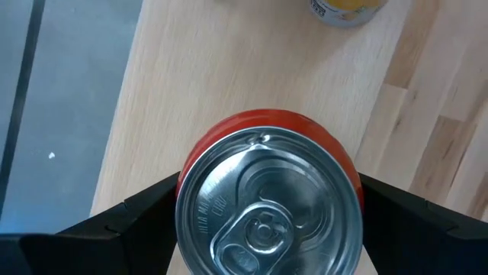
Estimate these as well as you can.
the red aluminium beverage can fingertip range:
3 cm
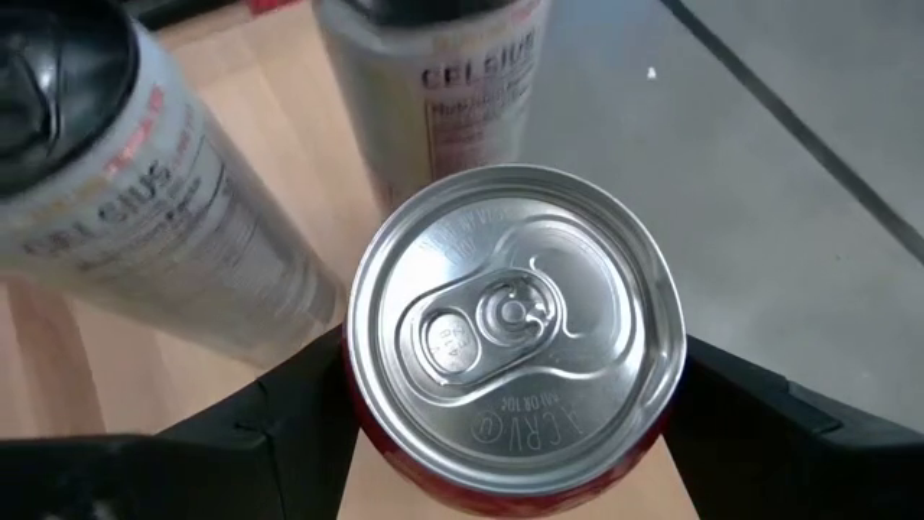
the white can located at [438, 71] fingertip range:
6 cm
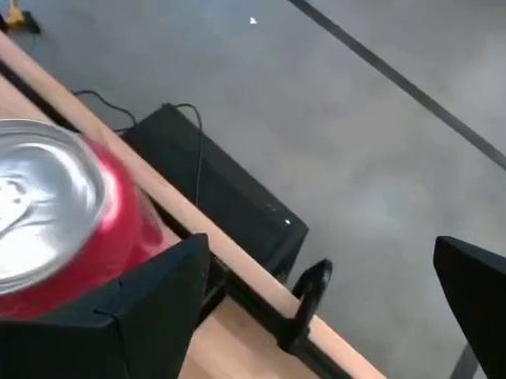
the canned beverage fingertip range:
8 cm
